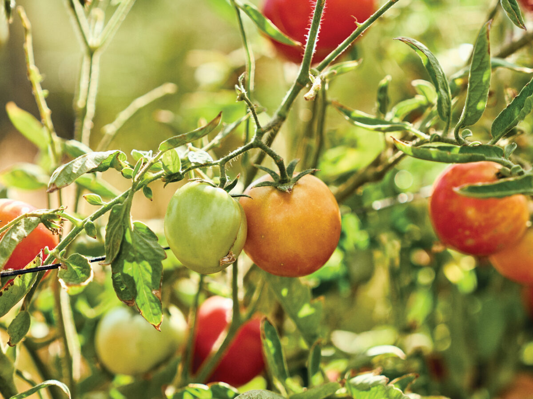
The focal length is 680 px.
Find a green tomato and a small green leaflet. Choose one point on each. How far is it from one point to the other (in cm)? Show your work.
Green tomato: pixel (204, 227), depth: about 37.5 cm
Small green leaflet: pixel (477, 80), depth: about 39.3 cm
Difference across the image: about 17.8 cm
Depth difference = 39.3 - 37.5 = 1.8 cm
Distance = sqrt(difference across the image^2 + depth difference^2) = sqrt(17.8^2 + 1.8^2) = 17.9 cm
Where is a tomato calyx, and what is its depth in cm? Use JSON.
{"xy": [283, 181], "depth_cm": 42.8}
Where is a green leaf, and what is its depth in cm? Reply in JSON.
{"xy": [450, 152], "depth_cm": 38.9}
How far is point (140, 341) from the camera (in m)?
0.569
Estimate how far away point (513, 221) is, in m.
0.492
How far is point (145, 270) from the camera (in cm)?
37.3
